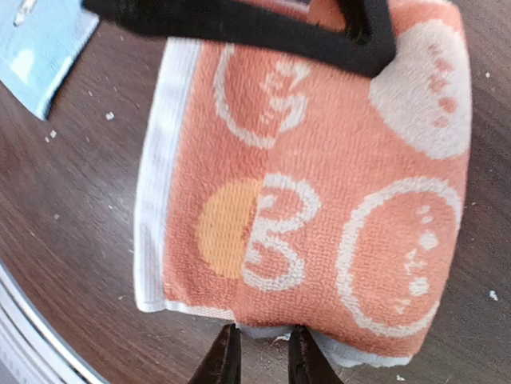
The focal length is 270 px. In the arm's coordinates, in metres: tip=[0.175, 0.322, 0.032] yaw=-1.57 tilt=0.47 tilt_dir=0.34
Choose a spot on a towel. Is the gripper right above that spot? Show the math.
Towel: pixel (300, 190)
Where the gripper would land: (263, 335)
Gap right in the picture ≈ 0.014 m
Gap up in the picture ≈ 0.055 m
Picture right, in the arm's axes = (cos(yaw), sin(yaw)) = (cos(-1.57), sin(-1.57)) = (0.001, -1.000)
Picture up, in the arm's axes = (-sin(yaw), cos(yaw)) = (1.000, 0.001)
Move = gap right × picture right + gap up × picture up = 0.014 × (0.001, -1.000) + 0.055 × (1.000, 0.001) = (0.055, -0.014) m
New position = tip + move = (0.175, 0.322) + (0.055, -0.014) = (0.230, 0.308) m
Length of the move = √(0.055² + (-0.014)²) = 0.057 m
Lined up (within 0.02 m)? 0.057 ≥ 0.02, so no
